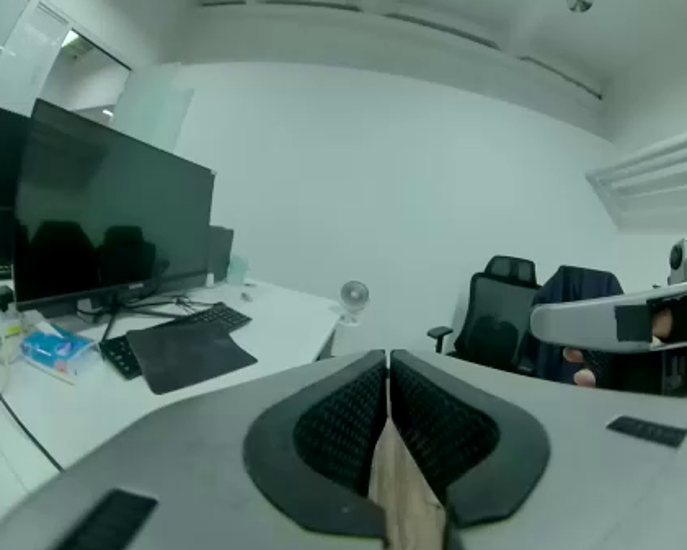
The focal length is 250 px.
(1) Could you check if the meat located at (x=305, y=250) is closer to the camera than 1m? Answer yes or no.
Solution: I'd need a view that shows the meat, and this one doesn't.
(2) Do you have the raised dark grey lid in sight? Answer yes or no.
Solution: no
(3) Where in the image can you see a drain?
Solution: I'd need a view that shows the drain, and this one doesn't.
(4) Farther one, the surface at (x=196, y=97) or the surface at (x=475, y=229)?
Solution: the surface at (x=196, y=97)
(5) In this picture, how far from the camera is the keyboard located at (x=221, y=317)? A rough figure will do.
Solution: roughly 0.7m
